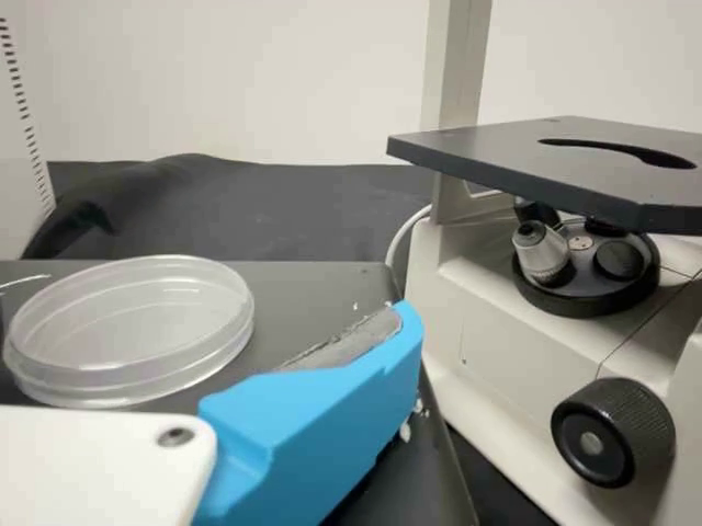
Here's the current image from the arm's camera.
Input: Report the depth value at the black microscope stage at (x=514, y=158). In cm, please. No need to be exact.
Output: 26 cm
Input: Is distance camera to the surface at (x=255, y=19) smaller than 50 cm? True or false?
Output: false
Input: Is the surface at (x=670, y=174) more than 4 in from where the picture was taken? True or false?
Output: true
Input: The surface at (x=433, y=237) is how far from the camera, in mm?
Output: 370 mm
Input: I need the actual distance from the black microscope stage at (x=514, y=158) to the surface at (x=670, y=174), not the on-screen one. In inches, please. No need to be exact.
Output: 3 in
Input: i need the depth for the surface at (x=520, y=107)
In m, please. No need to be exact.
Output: 1.00 m
